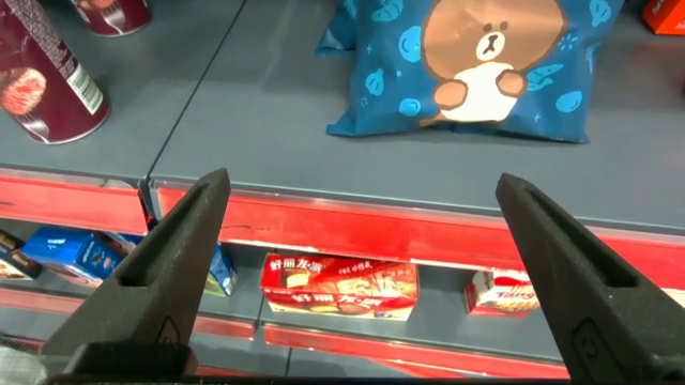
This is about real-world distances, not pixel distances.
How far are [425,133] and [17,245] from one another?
2.287 ft

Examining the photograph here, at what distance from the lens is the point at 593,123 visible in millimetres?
293

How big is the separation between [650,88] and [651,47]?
7.0cm

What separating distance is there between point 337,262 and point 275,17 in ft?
1.144

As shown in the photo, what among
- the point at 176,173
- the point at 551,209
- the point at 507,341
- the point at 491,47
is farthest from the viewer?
the point at 507,341

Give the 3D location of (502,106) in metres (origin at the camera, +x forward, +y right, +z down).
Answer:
(0.241, 0.114, -0.058)

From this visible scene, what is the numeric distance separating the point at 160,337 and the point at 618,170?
321 millimetres

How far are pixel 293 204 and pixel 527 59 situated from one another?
184 millimetres

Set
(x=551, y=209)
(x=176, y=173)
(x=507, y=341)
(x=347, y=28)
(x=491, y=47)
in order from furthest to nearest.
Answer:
(x=507, y=341) → (x=347, y=28) → (x=176, y=173) → (x=491, y=47) → (x=551, y=209)

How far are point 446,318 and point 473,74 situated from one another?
0.488m

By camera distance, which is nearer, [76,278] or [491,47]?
[491,47]

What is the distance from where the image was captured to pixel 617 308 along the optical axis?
71mm

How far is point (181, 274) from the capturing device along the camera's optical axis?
8.6 centimetres

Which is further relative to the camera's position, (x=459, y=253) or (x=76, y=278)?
(x=76, y=278)

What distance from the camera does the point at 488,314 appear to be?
59.5 cm

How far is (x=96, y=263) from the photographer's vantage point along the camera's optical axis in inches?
22.67

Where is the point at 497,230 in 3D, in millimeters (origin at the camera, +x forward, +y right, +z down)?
(244, 112, 28)

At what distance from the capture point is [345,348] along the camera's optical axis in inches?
24.07

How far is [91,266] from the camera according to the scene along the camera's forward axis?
56.8 centimetres

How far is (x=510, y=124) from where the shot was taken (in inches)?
9.92

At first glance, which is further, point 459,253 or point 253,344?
point 253,344

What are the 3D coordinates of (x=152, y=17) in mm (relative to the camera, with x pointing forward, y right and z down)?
(396, -210, -197)

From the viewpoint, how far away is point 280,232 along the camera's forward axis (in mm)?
265
